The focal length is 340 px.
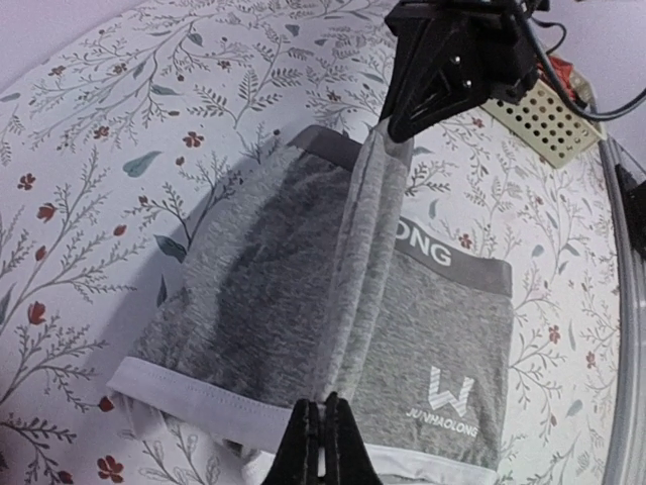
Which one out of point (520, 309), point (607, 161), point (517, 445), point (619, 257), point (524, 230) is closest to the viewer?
point (517, 445)

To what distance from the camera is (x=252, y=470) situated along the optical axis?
0.514 feet

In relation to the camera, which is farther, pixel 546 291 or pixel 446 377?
pixel 546 291

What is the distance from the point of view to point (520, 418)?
0.208 m

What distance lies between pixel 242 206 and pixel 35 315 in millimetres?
158

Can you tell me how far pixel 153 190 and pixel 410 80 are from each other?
185mm

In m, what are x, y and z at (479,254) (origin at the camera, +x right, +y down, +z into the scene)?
(0.135, 0.013, 0.270)

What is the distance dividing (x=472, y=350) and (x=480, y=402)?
0.039 m

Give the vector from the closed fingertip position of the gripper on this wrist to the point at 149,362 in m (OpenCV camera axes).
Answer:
(-0.091, 0.014, 0.066)

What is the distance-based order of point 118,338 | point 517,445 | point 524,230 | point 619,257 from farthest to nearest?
point 619,257 → point 524,230 → point 517,445 → point 118,338

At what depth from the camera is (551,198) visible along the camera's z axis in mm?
340

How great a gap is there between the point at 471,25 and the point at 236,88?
0.208 m

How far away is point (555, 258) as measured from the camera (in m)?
0.295

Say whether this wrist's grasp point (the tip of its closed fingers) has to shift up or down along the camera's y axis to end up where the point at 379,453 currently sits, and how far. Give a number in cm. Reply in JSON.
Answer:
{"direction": "down", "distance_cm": 7.5}

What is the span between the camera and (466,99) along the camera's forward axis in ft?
0.654

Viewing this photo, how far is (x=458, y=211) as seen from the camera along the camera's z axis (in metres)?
0.285

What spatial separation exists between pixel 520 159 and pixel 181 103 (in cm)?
37.1

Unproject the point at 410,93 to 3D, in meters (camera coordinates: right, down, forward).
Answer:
(0.053, -0.085, 0.186)

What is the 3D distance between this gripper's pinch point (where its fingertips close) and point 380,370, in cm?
11.4

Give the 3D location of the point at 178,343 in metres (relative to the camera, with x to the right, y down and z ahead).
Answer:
(-0.077, 0.057, 0.169)

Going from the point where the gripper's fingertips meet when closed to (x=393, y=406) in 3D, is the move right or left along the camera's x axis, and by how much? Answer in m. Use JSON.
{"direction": "right", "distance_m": 0.044}

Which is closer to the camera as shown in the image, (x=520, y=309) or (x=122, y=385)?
(x=122, y=385)

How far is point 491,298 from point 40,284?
0.321 metres

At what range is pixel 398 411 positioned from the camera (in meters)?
0.187

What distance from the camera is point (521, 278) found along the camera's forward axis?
26.8 cm

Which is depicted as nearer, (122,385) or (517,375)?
(122,385)

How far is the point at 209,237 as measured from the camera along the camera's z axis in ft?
0.698
